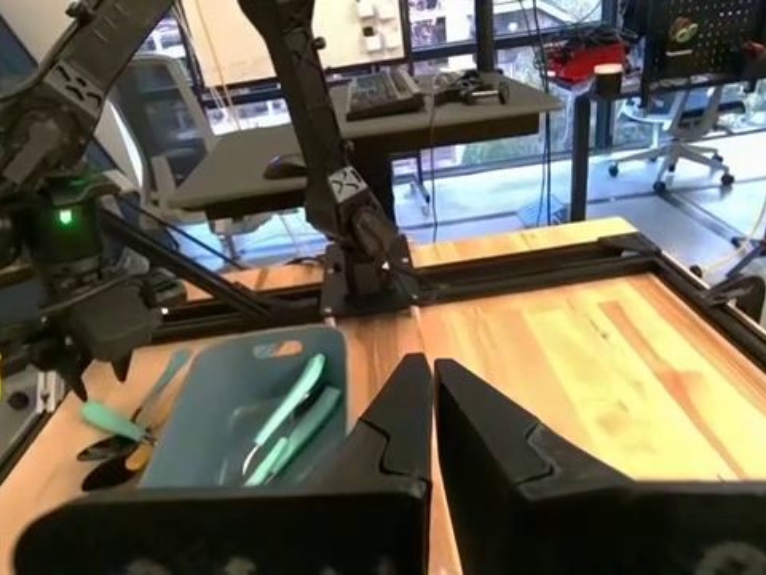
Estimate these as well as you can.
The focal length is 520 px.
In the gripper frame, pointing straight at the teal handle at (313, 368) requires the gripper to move down.
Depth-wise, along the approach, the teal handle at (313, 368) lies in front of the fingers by 34 cm.
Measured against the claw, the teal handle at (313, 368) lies left.
